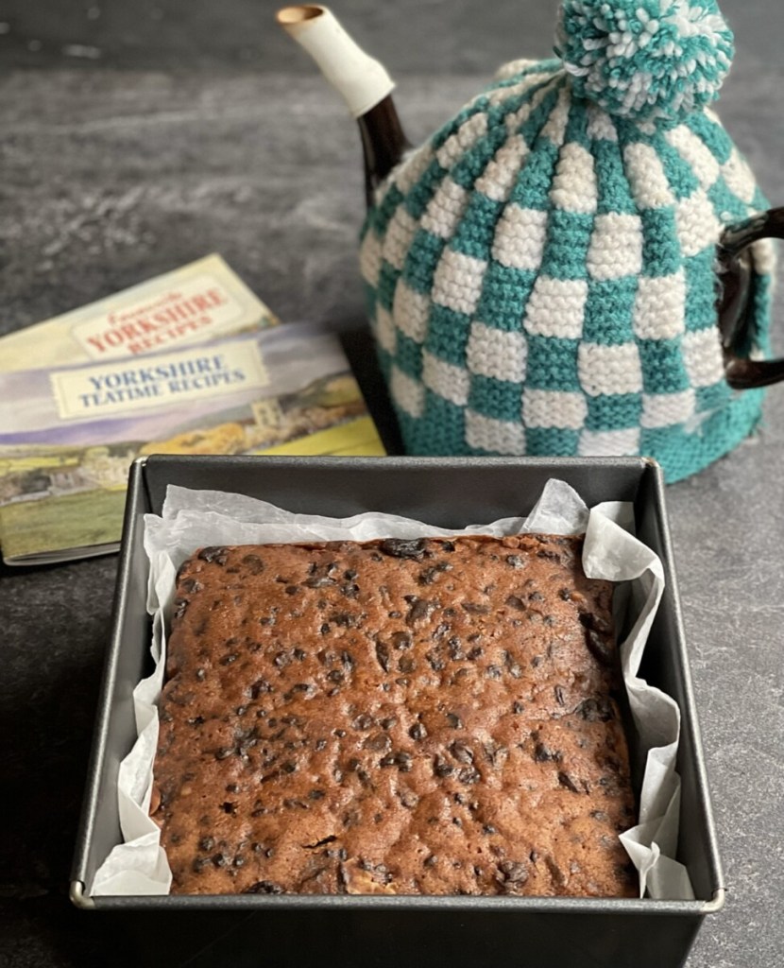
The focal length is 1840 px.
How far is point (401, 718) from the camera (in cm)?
75.0
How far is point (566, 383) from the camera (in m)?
0.853
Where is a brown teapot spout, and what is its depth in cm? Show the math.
Location: (353, 85)
Edge pixels: (304, 4), (396, 163)
Span in the image = √((396 - 304)² + (163 - 4)²) = 184 px
Physical span ≈ 9.0 cm
Depth = focal length × physical span / span in the image = 1840 × 9.0 / 184 = 90.0 cm
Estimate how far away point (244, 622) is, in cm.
78.0
